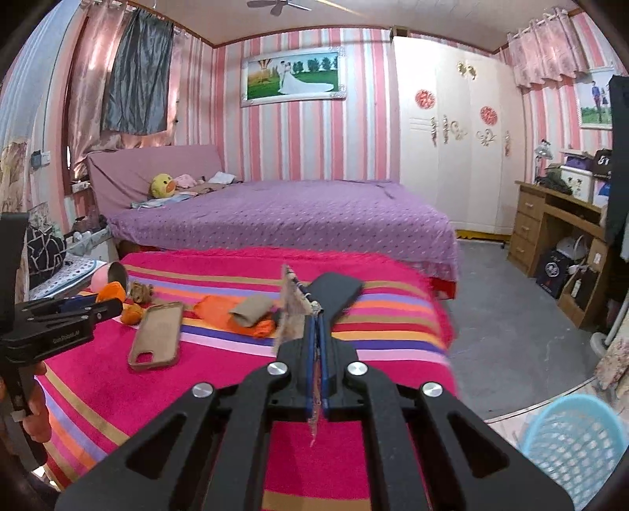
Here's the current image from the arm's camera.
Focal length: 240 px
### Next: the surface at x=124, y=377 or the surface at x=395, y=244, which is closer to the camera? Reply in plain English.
Between the surface at x=124, y=377 and the surface at x=395, y=244, the lens is nearest to the surface at x=124, y=377.

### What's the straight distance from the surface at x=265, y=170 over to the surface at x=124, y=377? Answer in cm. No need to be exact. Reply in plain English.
Measured in 3D, the distance from the surface at x=265, y=170 to the surface at x=124, y=377 is 303 centimeters.

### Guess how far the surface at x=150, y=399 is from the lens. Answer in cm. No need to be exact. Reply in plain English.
The z-distance from the camera to the surface at x=150, y=399 is 19 centimeters.

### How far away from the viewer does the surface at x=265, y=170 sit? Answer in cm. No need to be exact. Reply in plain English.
Measured from the camera, the surface at x=265, y=170 is 292 centimeters away.

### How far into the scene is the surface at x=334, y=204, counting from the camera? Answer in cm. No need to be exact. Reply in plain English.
Measured from the camera, the surface at x=334, y=204 is 122 centimeters away.

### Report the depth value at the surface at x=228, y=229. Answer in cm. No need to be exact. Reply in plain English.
Along the camera's viewing axis, the surface at x=228, y=229 is 110 centimeters out.

